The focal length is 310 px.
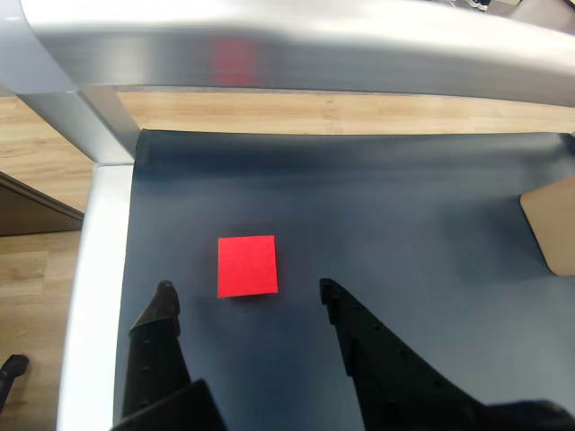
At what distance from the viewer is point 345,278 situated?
195 millimetres

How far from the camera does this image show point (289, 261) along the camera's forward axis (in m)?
0.194

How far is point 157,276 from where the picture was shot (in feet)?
0.597

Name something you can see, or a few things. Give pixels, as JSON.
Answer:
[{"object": "small bright red cube", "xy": [247, 266]}, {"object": "dark blue-grey mat", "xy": [404, 225]}]

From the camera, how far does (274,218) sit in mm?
204

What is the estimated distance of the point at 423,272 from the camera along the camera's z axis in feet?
0.668

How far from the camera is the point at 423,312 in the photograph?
0.193 m

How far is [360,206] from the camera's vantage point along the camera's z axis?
0.216 metres

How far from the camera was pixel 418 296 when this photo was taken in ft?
0.646
